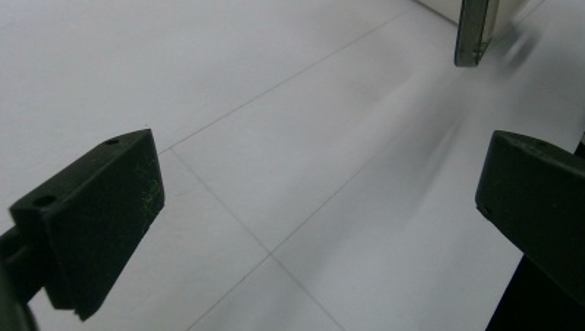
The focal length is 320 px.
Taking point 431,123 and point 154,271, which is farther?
point 431,123

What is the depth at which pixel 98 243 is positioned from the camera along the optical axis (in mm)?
65

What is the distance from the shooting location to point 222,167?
7.88 inches

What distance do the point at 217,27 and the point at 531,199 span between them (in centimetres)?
27.1

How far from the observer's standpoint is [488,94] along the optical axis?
11.00 inches

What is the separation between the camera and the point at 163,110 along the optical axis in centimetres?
21.9

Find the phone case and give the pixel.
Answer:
(472, 28)

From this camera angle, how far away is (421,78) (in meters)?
0.277

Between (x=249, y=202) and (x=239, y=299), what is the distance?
0.054 metres

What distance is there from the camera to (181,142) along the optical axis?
0.207 metres

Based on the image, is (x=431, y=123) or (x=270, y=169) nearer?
(x=270, y=169)

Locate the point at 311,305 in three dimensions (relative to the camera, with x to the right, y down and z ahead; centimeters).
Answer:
(1.0, 7.2, 16.2)

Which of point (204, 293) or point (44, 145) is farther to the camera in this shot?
point (44, 145)

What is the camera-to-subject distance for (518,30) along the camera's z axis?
1.149ft

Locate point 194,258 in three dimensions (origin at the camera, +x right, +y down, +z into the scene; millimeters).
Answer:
(-52, 49, 168)

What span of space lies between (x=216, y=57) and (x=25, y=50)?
13.3cm

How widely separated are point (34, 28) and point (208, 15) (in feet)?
0.430

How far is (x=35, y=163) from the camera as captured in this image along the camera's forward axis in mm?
185
